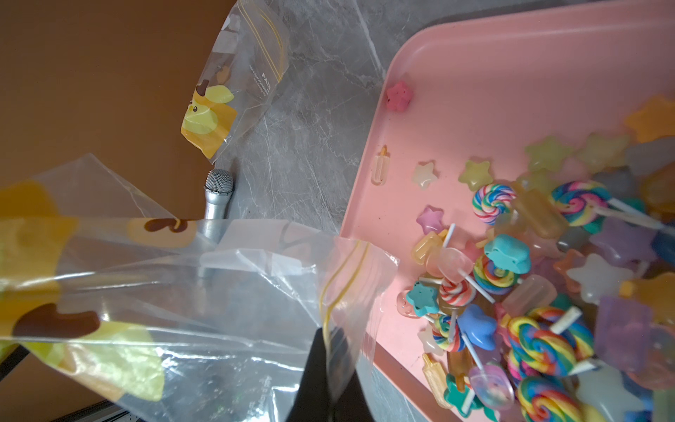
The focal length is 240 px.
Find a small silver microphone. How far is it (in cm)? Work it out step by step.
Position in the image: (219, 186)
Endpoints: (205, 194), (231, 194)
Size in the image = 231 - 205 = 26 px
Actual size: about 4.4 cm
Depth = focal length * actual size / size in the image = 240 * 4.4 / 26 = 40.6 cm
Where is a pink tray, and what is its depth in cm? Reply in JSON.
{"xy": [512, 80], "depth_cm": 16.4}
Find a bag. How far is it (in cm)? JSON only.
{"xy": [247, 63], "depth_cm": 33.6}
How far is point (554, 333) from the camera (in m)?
0.114
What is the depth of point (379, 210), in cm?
22.9
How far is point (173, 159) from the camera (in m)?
0.514
